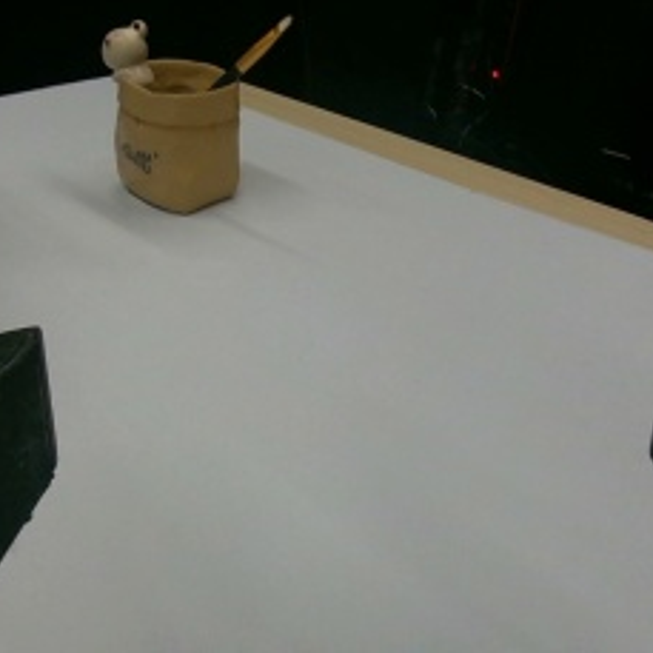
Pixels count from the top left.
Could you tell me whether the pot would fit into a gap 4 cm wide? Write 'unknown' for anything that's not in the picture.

Nope

